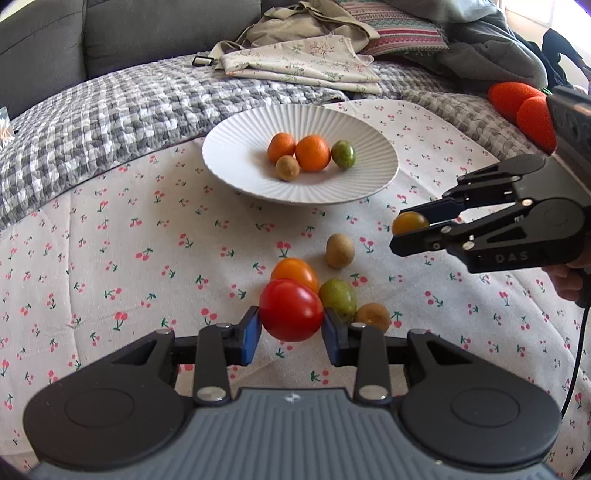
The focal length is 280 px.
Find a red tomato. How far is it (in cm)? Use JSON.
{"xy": [290, 310], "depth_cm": 12.8}
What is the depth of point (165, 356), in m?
0.08
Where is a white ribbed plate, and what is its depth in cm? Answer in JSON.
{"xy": [235, 148], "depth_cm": 29.5}
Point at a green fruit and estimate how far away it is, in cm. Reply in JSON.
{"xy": [335, 294], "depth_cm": 18.6}
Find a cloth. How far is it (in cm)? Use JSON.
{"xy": [327, 60], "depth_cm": 50.0}
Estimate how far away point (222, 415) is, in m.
0.05
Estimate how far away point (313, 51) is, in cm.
50.8
